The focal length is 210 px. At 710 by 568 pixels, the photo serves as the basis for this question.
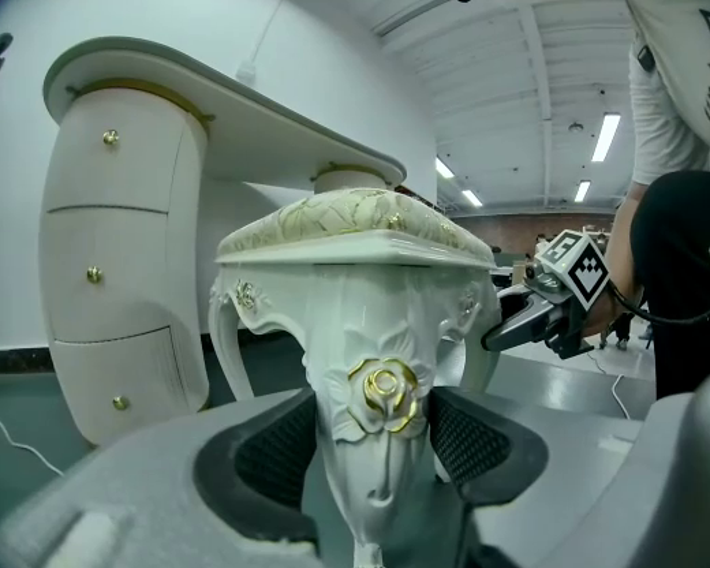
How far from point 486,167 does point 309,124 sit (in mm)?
4941

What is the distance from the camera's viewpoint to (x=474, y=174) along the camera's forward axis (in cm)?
418.2

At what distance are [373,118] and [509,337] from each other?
1.84 meters

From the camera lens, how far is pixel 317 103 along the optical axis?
1.06 metres

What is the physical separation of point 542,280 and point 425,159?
2353 millimetres

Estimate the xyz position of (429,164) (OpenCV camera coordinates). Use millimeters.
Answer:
(844, -1397, 2123)

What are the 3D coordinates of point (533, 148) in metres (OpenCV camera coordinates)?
(3.147, -2.506, 2.579)

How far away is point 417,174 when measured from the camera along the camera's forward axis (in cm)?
194.4

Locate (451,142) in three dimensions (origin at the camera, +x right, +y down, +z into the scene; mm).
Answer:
(1747, -2658, 3193)

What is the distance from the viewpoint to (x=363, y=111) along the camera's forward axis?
132.7 cm

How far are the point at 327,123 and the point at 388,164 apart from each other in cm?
75.9

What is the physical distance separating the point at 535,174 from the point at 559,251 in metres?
5.42

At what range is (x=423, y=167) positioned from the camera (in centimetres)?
203.0

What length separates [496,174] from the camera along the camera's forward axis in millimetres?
3905

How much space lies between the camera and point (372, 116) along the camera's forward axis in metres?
1.39

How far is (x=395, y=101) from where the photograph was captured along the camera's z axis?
1.57 m

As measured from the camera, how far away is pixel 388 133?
155.6 centimetres
